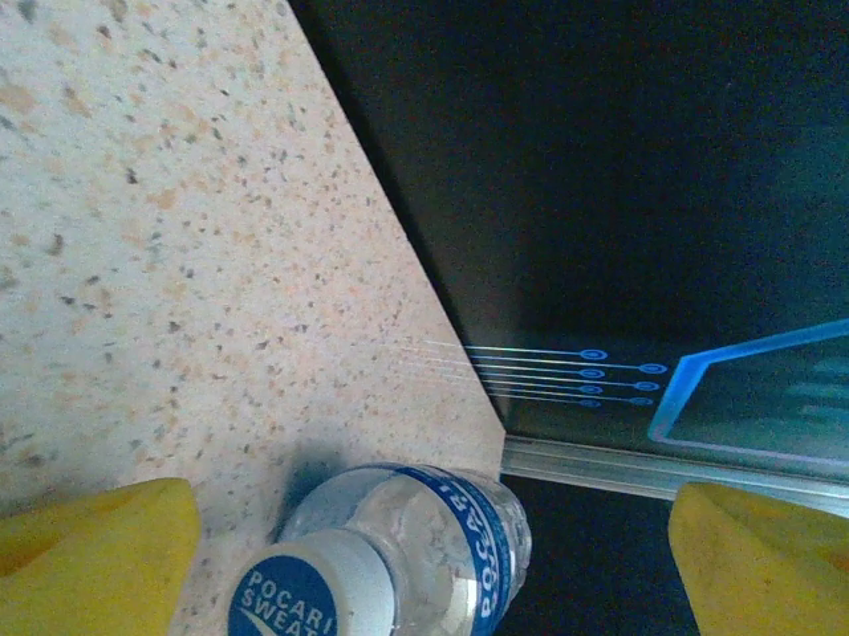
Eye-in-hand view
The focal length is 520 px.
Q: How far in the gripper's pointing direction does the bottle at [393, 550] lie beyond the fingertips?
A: 16 millimeters.
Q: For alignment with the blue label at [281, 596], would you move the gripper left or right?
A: Left.
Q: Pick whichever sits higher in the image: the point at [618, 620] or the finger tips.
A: The finger tips.
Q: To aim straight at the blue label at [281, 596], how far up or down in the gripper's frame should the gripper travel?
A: 22 millimeters down.
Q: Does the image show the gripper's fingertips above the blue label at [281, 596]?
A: Yes.
